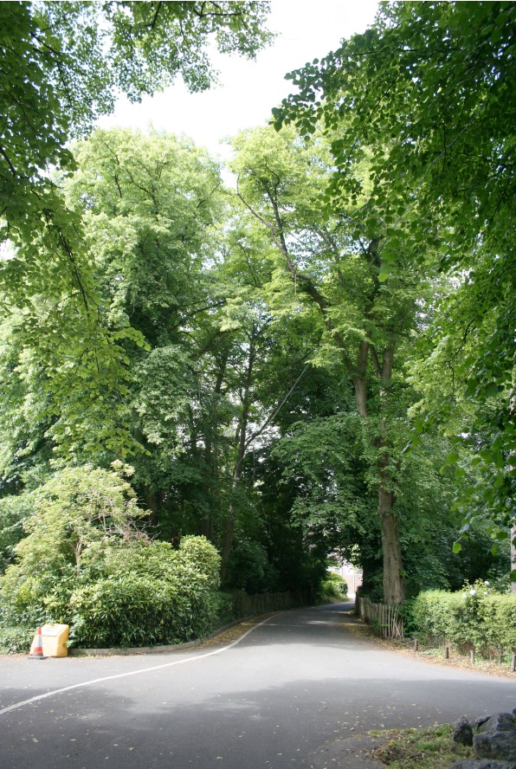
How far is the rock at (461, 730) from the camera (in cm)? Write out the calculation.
Edges: (464, 717), (464, 746)
Actual size ≈ 28.0 cm
Size in pixels = 746 − 717 = 29 px
Focal length ≈ 560 px
Depth = focal length × actual size / size in pixels = 560 × 28.0 / 29 = 540.7 cm
